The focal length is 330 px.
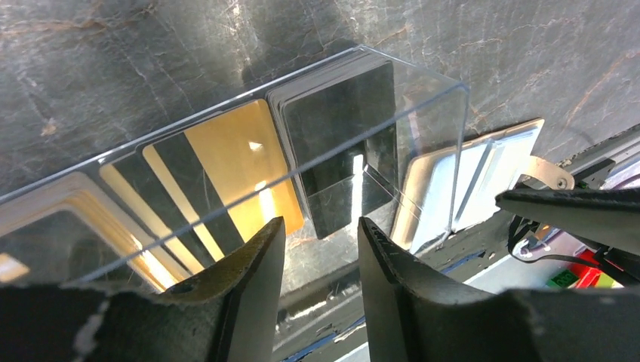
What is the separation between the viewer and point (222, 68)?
0.432 feet

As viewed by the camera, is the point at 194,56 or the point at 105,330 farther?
the point at 194,56

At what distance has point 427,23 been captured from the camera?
171mm

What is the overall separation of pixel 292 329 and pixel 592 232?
223mm

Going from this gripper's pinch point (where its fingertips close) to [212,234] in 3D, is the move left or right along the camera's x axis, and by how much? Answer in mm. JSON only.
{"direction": "left", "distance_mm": 56}

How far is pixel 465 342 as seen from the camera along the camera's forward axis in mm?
45

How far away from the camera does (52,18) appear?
99 millimetres

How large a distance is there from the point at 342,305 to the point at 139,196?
21.2 centimetres

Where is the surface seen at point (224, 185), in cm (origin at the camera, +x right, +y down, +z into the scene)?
(-4.7, 0.1, 15.3)

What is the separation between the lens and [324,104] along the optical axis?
141 mm

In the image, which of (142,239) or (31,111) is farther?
(142,239)

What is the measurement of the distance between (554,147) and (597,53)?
97mm

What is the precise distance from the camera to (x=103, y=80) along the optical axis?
114mm

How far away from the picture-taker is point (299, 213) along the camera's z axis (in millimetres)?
197

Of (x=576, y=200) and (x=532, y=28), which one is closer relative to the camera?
(x=576, y=200)

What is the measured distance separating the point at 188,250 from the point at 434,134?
170 mm

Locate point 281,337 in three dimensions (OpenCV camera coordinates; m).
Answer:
(-0.037, 0.130, 0.273)

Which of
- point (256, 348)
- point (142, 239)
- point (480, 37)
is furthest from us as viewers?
point (480, 37)

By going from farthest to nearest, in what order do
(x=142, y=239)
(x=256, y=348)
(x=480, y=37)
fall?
1. (x=480, y=37)
2. (x=142, y=239)
3. (x=256, y=348)

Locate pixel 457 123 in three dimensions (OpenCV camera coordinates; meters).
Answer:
(0.094, -0.042, 0.231)

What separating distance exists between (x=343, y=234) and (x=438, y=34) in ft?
0.461

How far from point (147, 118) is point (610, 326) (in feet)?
0.469

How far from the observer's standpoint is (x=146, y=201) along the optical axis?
13.9 cm

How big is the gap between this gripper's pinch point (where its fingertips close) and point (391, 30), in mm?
101

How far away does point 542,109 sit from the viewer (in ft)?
0.930

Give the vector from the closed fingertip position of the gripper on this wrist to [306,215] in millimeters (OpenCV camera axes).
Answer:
(-9, 2, 53)

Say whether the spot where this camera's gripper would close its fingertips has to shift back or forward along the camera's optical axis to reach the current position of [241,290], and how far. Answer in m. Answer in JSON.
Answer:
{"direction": "back", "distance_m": 0.078}
